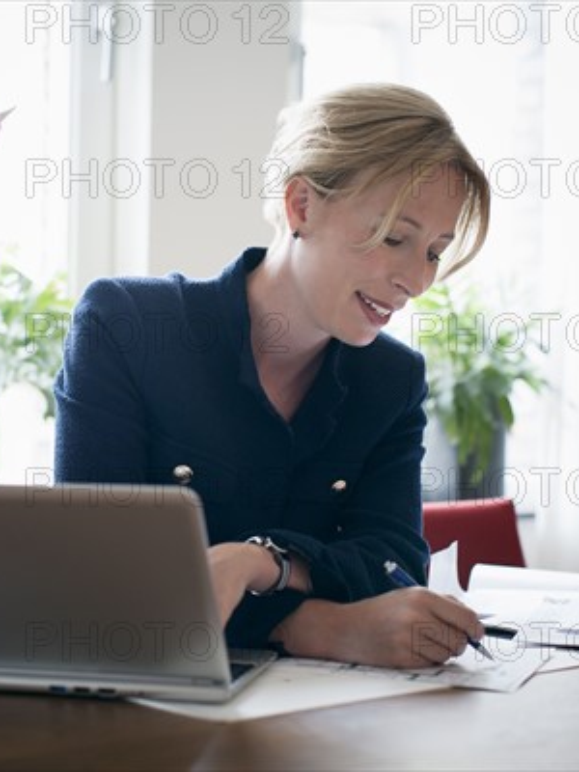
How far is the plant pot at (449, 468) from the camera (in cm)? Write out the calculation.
Endpoints: (423, 460), (505, 460)
Physical size ≈ 21.4 cm
Apparent size = 505 - 423 = 82 px
Focal length ≈ 1390 px
Distance = focal length × physical size / apparent size = 1390 × 21.4 / 82 = 362.8 cm
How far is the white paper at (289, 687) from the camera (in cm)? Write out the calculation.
Endpoints: (131, 701), (448, 685)
Physical size ≈ 31.1 cm
Apparent size = √((448 - 131)² + (701 - 685)²) = 317 px
Distance = focal length × physical size / apparent size = 1390 × 31.1 / 317 = 136.4 cm
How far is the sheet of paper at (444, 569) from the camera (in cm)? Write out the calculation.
Endpoints: (451, 542), (457, 598)
Physical size ≈ 7.8 cm
Apparent size = √((457 - 451)² + (598 - 542)²) = 56 px
Distance = focal length × physical size / apparent size = 1390 × 7.8 / 56 = 193.6 cm
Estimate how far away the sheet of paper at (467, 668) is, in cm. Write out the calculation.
Endpoints: (402, 676), (550, 651)
Physical size ≈ 15.8 cm
Apparent size = √((550 - 402)² + (676 - 651)²) = 150 px
Distance = focal length × physical size / apparent size = 1390 × 15.8 / 150 = 146.4 cm
